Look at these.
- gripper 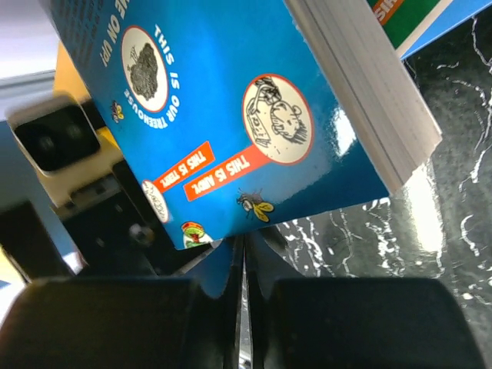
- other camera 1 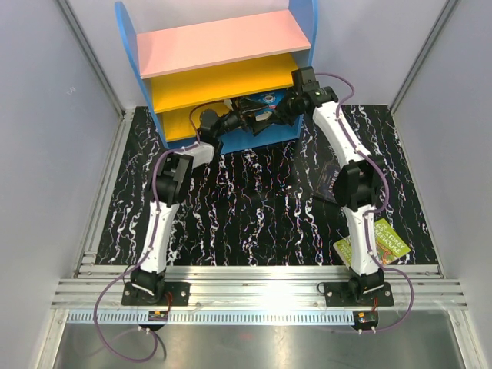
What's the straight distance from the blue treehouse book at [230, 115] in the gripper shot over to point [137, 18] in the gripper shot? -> 5 cm.
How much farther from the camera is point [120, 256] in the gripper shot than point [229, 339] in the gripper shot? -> 13 cm.
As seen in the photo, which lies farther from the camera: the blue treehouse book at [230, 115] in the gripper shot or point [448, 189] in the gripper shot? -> Point [448, 189] in the gripper shot.
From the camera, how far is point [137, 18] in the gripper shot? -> 10 cm.
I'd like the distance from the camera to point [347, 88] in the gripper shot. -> 7 cm.
